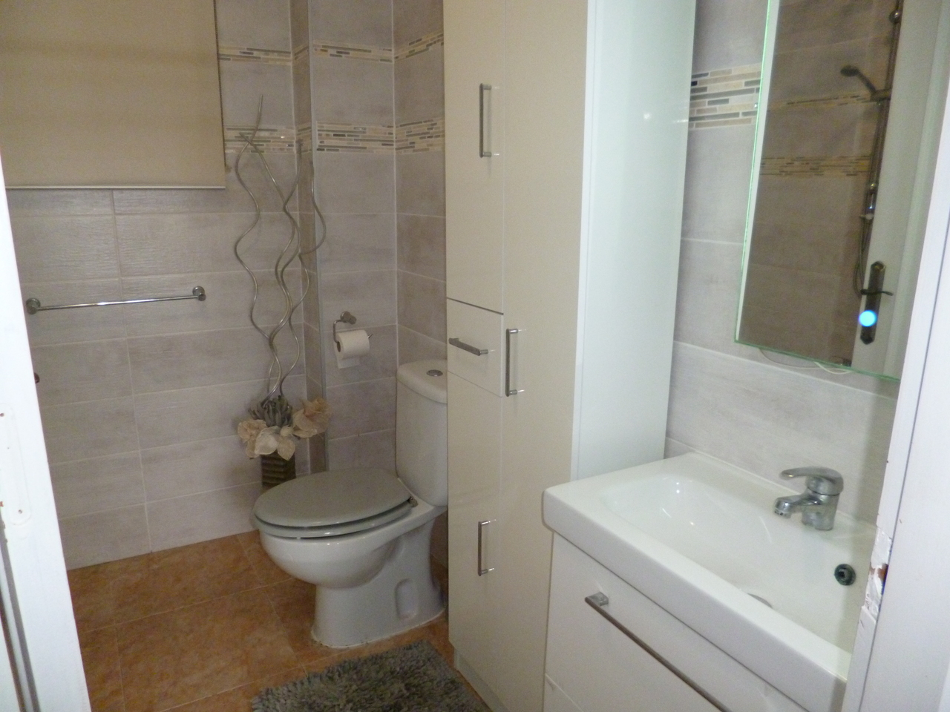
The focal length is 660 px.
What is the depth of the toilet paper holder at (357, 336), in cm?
232.8
